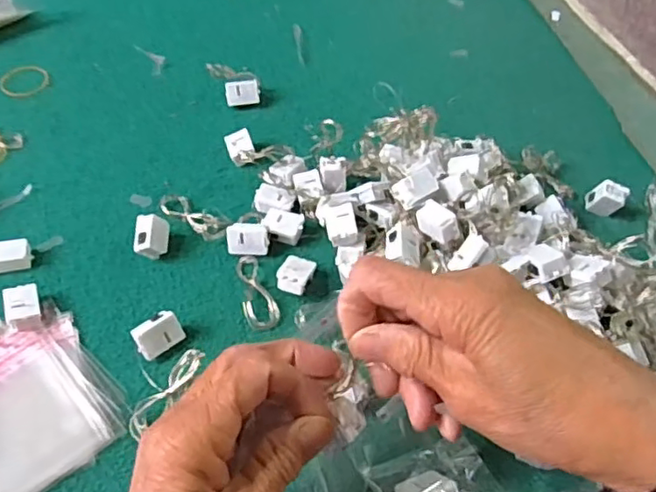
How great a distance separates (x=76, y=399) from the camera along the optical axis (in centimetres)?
35.1

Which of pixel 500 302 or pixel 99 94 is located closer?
pixel 500 302

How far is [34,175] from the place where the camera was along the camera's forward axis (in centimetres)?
47.1

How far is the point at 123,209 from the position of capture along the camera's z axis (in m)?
0.448

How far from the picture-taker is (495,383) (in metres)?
0.228

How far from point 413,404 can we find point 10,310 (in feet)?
0.835

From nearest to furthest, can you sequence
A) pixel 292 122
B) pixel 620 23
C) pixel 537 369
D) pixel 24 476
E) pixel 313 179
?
pixel 537 369, pixel 24 476, pixel 313 179, pixel 292 122, pixel 620 23

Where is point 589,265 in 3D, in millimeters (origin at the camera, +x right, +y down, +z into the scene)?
(155, 12, 363)

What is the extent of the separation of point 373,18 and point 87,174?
1.051 feet

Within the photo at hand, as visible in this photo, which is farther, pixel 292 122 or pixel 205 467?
pixel 292 122

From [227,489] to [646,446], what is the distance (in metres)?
0.150

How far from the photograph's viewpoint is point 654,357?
354 millimetres

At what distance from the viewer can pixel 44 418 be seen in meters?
0.343

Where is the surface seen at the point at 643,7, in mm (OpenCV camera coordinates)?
(863, -653, 1681)

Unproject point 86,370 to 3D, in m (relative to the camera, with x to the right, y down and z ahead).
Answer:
(-0.143, 0.074, 0.363)

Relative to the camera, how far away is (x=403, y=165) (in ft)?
1.450

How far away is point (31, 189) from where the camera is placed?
1.517 feet

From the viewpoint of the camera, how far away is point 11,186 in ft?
1.520

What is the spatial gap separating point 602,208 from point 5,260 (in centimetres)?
41.4

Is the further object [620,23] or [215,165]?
[620,23]

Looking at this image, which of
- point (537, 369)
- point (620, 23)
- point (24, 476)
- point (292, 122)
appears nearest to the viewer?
point (537, 369)

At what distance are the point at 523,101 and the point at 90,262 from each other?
0.383 meters

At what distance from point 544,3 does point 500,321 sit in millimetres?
526
